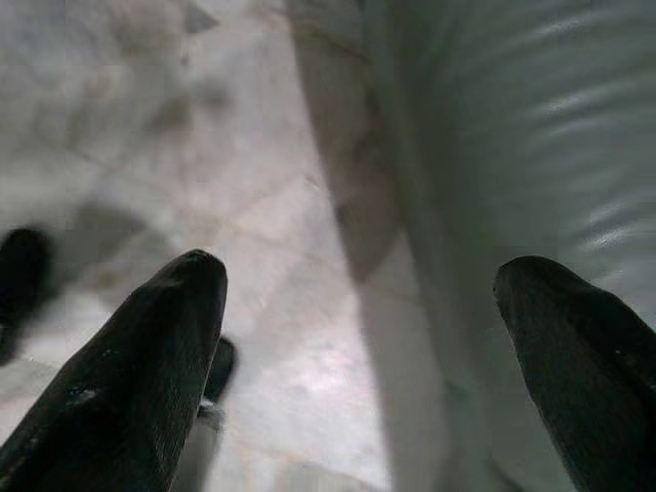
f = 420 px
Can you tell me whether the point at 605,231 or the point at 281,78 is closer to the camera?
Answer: the point at 605,231
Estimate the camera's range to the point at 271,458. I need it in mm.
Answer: ~646 mm
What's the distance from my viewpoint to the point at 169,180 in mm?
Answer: ~630 mm
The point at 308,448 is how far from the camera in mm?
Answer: ~659 mm
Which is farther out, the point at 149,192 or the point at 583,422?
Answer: the point at 149,192
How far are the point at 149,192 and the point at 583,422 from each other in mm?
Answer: ~645 mm
